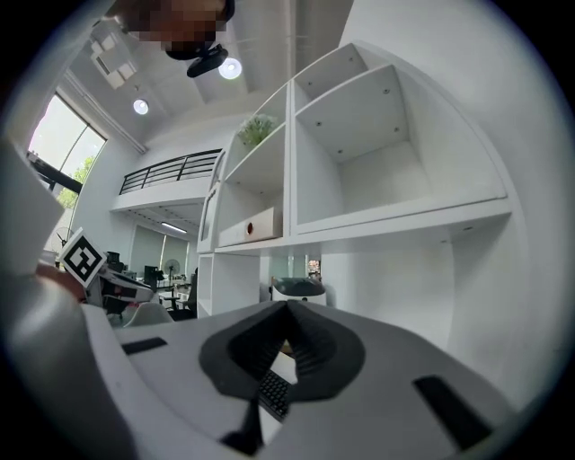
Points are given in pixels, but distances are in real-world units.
Find the distance between point (216, 269) and point (216, 164).
0.652 m
Find the distance between point (364, 177) and point (357, 128).
0.151 m
Find the distance between point (287, 291) and point (200, 141).
3.965 m
Can you tell me which is farther away, point (216, 269) or point (301, 197)?
point (216, 269)
How much further away from here is point (200, 141) than point (357, 128)?
2.455 m
Let me know the depth of point (364, 177).
0.380 m
